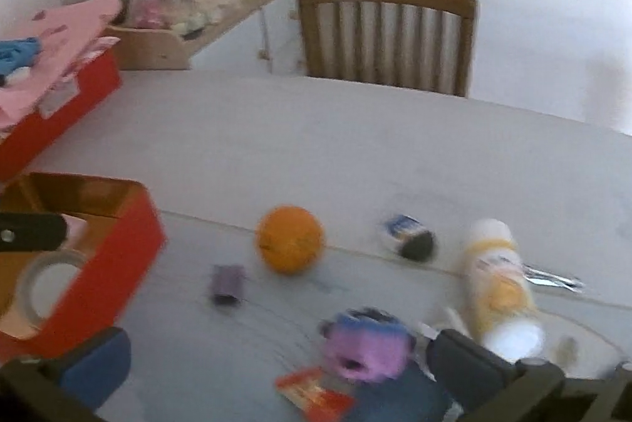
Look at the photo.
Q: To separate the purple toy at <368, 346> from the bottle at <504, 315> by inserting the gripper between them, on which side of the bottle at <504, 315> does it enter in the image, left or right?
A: Left
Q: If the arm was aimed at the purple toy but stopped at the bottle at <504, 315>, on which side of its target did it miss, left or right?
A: Right
